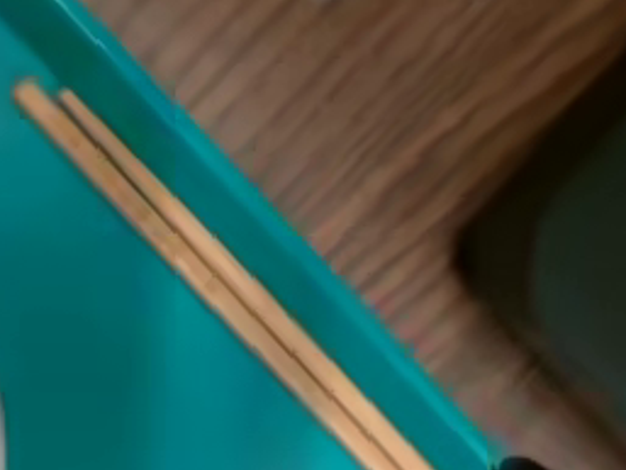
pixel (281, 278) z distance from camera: 21.2 cm.
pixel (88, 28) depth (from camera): 18.5 cm.
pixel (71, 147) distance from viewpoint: 19.6 cm.
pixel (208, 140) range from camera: 19.6 cm.
